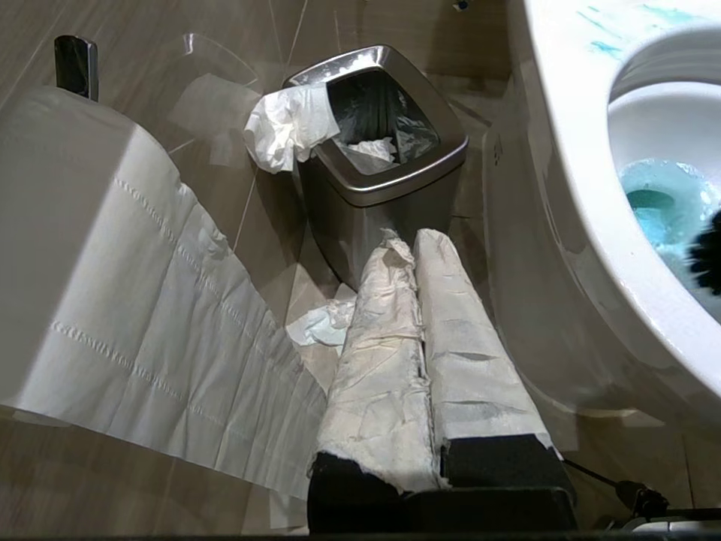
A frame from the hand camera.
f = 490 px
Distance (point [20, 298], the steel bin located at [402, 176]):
17.7 in.
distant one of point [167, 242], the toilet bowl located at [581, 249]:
The toilet bowl located at [581, 249].
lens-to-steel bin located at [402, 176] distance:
21.9 in.
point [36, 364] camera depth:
5.7 in.
